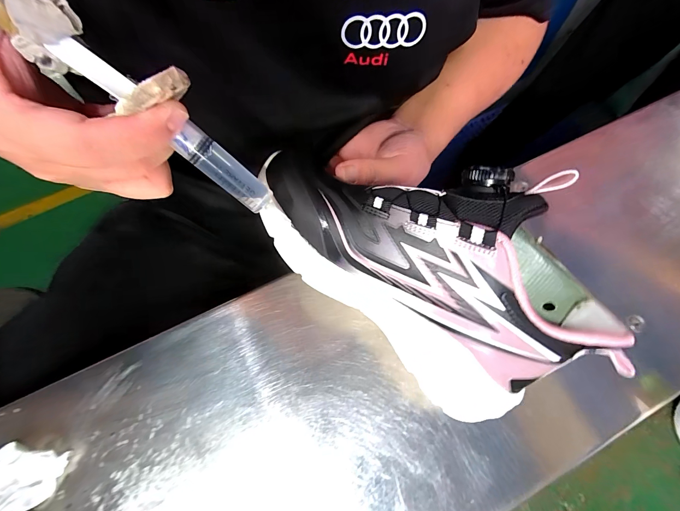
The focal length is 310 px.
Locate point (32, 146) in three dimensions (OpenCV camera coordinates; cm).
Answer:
(-12.9, -4.6, 13.2)

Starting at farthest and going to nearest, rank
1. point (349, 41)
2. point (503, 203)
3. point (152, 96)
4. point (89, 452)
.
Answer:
point (89, 452)
point (349, 41)
point (503, 203)
point (152, 96)

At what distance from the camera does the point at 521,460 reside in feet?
0.774

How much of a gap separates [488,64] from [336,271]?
10.00 inches

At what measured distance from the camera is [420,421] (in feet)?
0.805

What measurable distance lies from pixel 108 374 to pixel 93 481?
0.244ft

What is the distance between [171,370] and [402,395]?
190 millimetres

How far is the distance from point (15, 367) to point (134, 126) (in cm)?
32.4

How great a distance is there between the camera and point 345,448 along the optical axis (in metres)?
0.239

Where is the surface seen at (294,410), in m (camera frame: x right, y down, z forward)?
(-0.036, 0.122, 0.249)

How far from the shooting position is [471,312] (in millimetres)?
182

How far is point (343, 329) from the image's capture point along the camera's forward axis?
0.905 ft

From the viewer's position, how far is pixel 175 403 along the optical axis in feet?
0.821

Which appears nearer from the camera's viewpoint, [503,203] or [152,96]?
[152,96]

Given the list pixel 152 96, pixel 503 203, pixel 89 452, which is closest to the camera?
pixel 152 96

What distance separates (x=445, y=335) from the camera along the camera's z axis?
193mm

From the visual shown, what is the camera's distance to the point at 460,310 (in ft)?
0.605

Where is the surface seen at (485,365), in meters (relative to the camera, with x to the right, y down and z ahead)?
(0.088, 0.066, 0.188)

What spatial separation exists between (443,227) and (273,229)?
4.20 inches

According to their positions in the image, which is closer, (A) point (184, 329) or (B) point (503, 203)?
(B) point (503, 203)

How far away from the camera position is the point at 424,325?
199 millimetres

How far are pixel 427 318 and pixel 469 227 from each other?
0.203 ft

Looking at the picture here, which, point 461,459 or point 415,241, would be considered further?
point 461,459
